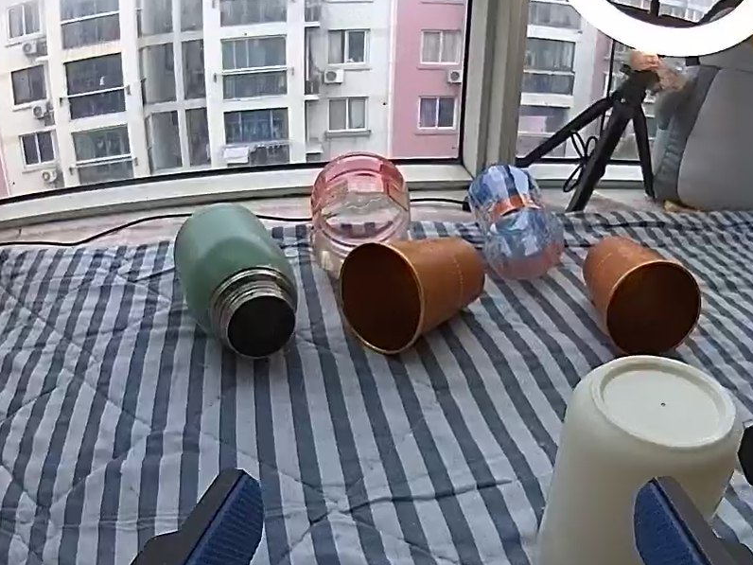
Is the horizontal gap from the green flask to the left edge bigger than half the image width?
Answer: no
If tape were laid horizontally from the left edge of the picture, which would it reach using less tape, the green flask or the copper cup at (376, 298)?
Answer: the green flask
